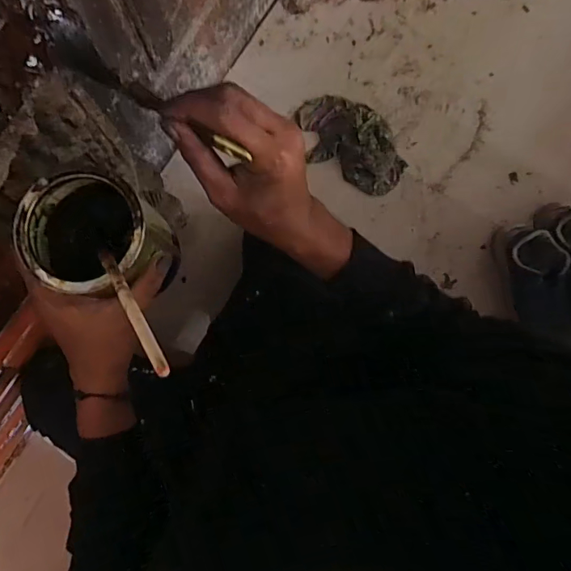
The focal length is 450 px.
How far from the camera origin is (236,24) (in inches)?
35.69

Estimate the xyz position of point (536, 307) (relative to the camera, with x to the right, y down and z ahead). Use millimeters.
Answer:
(473, 42, 851)

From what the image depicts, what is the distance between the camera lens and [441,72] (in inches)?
39.18

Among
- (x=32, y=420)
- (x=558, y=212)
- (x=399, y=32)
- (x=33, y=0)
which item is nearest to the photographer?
(x=33, y=0)

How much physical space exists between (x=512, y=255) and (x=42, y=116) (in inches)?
32.09

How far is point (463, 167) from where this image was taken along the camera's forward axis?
3.131 ft

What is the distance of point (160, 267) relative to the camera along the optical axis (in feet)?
1.242

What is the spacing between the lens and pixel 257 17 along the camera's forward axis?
3.190 feet

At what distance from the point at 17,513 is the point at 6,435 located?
0.637 ft

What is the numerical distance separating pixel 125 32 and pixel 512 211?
76.9 cm

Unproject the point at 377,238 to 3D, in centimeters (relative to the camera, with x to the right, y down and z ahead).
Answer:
(19.4, -9.8, 95.5)

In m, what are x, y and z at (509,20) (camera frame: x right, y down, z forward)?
(0.516, -0.609, 1.038)

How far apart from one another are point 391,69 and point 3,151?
0.851 m

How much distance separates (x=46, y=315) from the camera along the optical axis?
0.375 meters

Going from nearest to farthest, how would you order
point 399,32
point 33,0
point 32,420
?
point 33,0, point 32,420, point 399,32

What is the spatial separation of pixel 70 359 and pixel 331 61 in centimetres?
86.6

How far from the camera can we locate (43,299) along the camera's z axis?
1.209 feet

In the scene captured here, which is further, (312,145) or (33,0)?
(312,145)

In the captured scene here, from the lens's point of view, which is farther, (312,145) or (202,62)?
(312,145)

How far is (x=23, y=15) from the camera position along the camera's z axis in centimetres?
29.4

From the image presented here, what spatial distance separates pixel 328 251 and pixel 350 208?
0.596 metres

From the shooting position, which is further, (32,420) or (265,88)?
(265,88)

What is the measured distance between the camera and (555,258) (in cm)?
84.5
